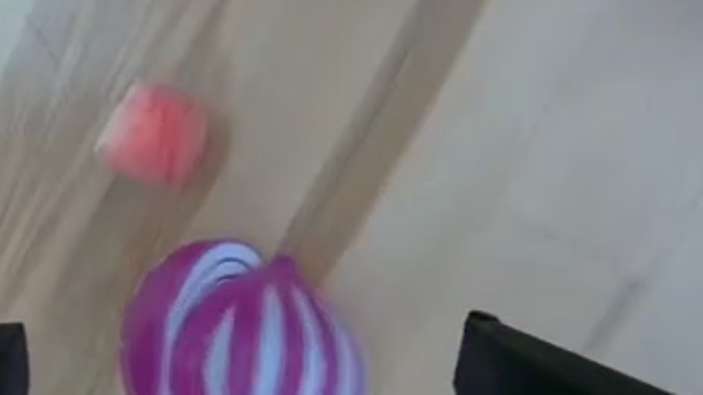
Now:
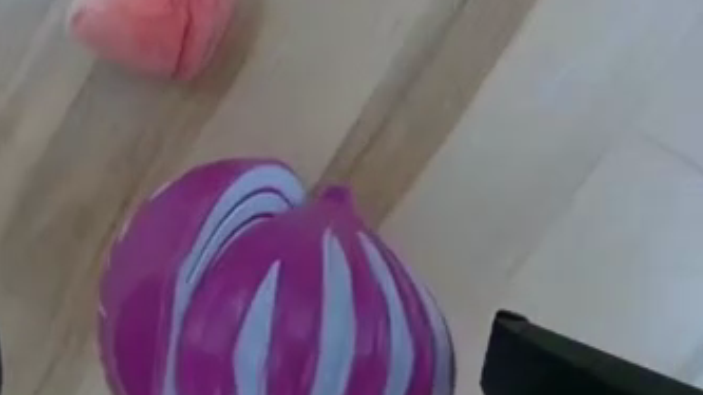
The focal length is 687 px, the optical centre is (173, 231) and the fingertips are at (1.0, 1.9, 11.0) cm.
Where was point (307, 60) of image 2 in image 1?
[261, 169]
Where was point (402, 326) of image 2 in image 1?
[316, 346]
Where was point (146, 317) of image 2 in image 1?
[148, 346]
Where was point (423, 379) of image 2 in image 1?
[332, 381]
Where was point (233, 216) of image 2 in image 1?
[207, 277]
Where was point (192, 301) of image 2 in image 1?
[178, 335]
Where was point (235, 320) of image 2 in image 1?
[205, 346]
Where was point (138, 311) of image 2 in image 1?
[142, 342]
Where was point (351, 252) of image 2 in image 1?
[284, 299]
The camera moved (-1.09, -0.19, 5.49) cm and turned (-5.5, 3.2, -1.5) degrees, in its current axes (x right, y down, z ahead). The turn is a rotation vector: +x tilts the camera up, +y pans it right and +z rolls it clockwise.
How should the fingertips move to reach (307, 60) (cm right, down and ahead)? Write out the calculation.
Same point in image 1: (261, 169)
Lens distortion: small
Corrected for the turn = (261, 169) rotated by (5.5, -3.2, 1.5) degrees = (226, 104)
Disparity in x = 226 - 307 = -81 px
Pixels from centre = 226 - 173 = 53 px
Depth = (focal length * move right - pixels from centre * move ahead) / disparity = (687 * (-1.09) - 53 * 5.49) / (-81) = (-748.83 - 290.97) / (-81) = -1039.8 / (-81) = 12.8 cm
Right of the camera = (x - centre x) * depth / focal length = (307 - 173) * 12.8 / 687 = 2.5 cm
Down from the camera = (y - centre y) * depth / focal length = (60 - 231) * 12.8 / 687 = -3.2 cm
Offset = (right, down, depth) - fingertips = (2.5, -3.2, 12.8) - (1.0, 1.9, 11.0) = (1.5, -5.1, 1.8) cm
Between the fingers? no
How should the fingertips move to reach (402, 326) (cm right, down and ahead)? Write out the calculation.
Same point in image 1: (316, 346)
Lens distortion: small
Corrected for the turn = (316, 346) rotated by (5.5, -3.2, 1.5) degrees = (273, 281)
Disparity in x = 273 - 402 = -129 px
Pixels from centre = 273 - 173 = 100 px
Depth = (focal length * move right - pixels from centre * move ahead) / disparity = (687 * (-1.09) - 100 * 5.49) / (-129) = (-748.83 - 549) / (-129) = -1297.83 / (-129) = 10.1 cm
Right of the camera = (x - centre x) * depth / focal length = (402 - 173) * 10.1 / 687 = 3.4 cm
Down from the camera = (y - centre y) * depth / focal length = (326 - 231) * 10.1 / 687 = 1.4 cm
Offset = (right, down, depth) - fingertips = (3.4, 1.4, 10.1) - (1.0, 1.9, 11.0) = (2.4, -0.5, -0.9) cm
Between the fingers? maybe
